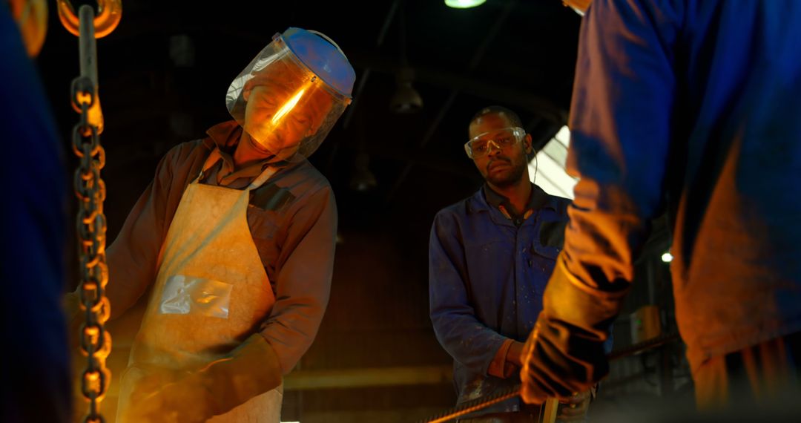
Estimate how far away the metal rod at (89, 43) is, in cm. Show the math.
Opposite edges: (90, 6), (95, 92)
True span ≈ 18.7 cm
Apparent span = √((95 - 90)² + (92 - 6)²) = 86 px
Focal length ≈ 910 px
Distance = focal length × true span / apparent span = 910 × 18.7 / 86 = 197.9 cm
